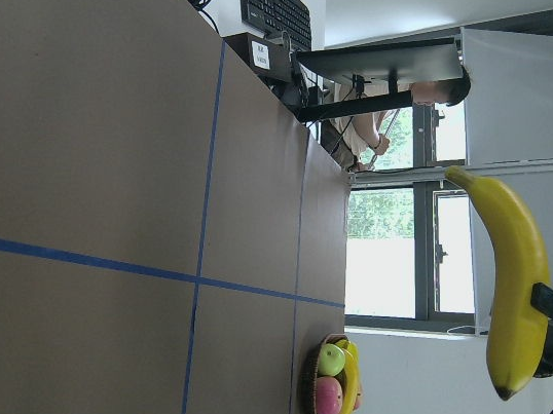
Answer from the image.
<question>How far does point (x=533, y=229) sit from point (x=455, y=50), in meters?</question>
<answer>0.701 meters</answer>
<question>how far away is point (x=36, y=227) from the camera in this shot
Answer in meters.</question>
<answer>0.449 meters</answer>
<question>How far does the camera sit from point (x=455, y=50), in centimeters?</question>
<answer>98.0 centimeters</answer>
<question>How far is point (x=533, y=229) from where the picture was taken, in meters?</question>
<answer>0.388 meters</answer>
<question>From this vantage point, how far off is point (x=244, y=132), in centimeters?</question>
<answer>84.7 centimeters</answer>
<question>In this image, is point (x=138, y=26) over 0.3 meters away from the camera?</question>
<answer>Yes</answer>
